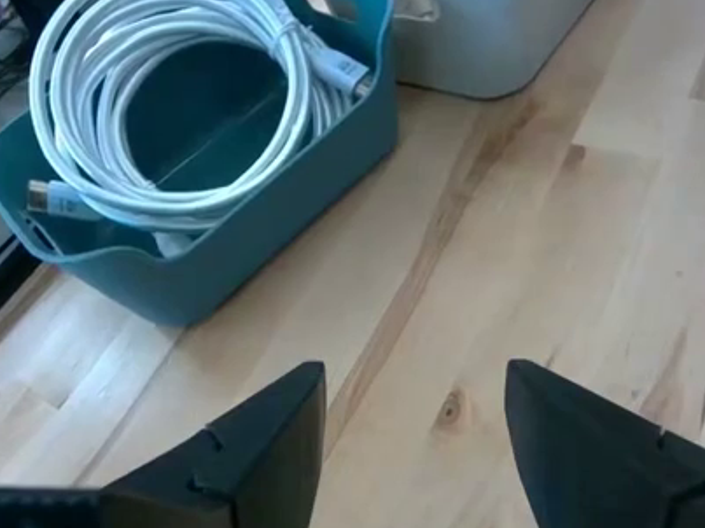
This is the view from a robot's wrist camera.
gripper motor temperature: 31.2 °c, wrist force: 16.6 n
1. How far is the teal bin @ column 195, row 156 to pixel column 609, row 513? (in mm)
338 mm
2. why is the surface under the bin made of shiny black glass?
it isn't black glass, it's light wood with visible grain.
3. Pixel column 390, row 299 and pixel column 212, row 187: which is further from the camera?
Pixel column 212, row 187
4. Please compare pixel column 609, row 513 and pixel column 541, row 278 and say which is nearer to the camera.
Pixel column 609, row 513
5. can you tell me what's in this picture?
a coiled cable sits in a plastic bin on a wooden surface, with part of another container behind it and two dark gripper fingers at the bottom.
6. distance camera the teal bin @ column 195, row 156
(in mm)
363 mm
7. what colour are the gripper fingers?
black
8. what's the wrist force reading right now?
the wrist force is 16.6 n.
